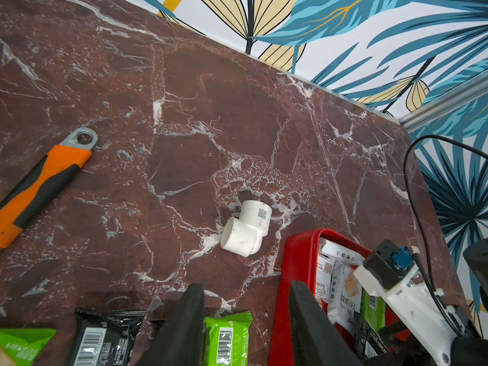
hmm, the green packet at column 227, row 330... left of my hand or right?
left

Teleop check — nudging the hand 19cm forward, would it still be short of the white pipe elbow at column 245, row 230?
no

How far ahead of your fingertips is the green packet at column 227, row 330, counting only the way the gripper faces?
approx. 0.066m

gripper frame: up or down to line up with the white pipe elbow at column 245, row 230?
down

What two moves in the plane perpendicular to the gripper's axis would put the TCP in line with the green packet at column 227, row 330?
0.018m left and 0.149m down

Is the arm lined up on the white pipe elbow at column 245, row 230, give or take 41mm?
no

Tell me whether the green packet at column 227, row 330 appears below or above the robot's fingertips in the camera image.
below

